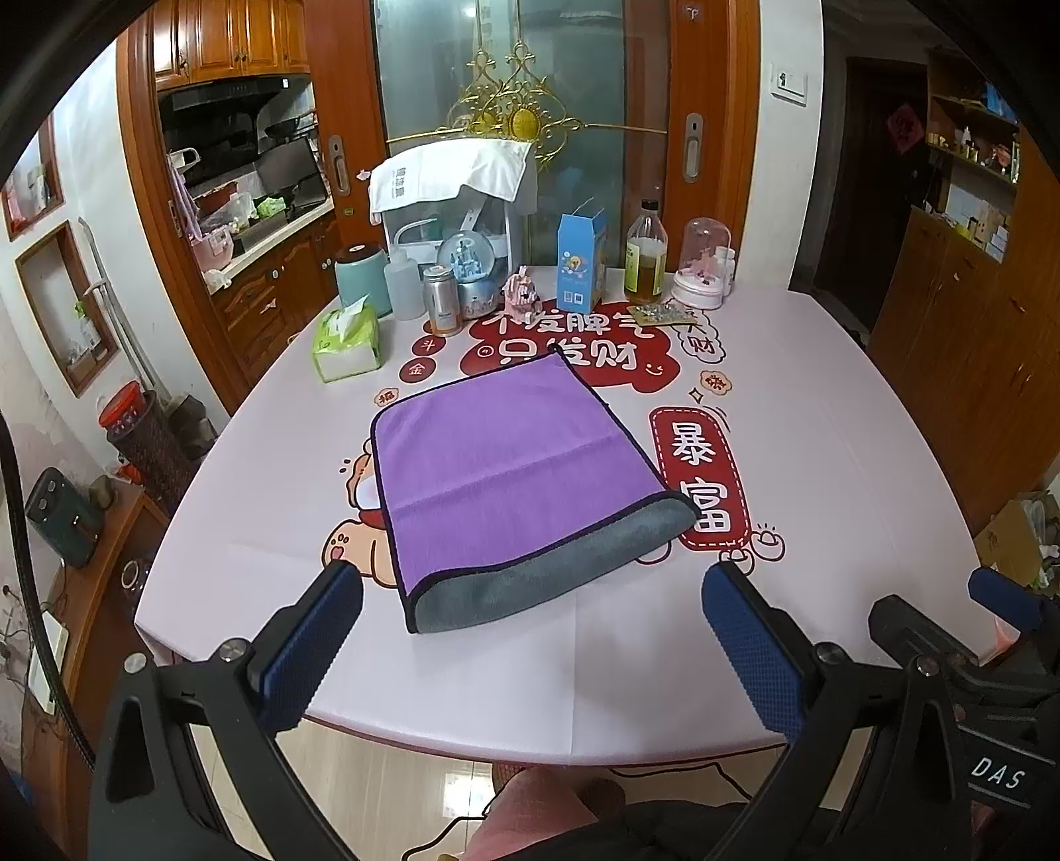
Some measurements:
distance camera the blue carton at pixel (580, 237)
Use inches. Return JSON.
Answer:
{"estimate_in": 23.2}
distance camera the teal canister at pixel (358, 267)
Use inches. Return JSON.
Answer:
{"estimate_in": 25.0}
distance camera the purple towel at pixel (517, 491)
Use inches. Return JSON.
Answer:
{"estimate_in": 16.8}
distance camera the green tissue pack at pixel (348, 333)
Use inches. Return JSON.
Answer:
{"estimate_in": 22.2}
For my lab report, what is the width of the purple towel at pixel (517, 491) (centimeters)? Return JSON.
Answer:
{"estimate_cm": 29.4}
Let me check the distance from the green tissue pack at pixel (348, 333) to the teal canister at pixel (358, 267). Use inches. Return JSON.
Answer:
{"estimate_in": 6.6}
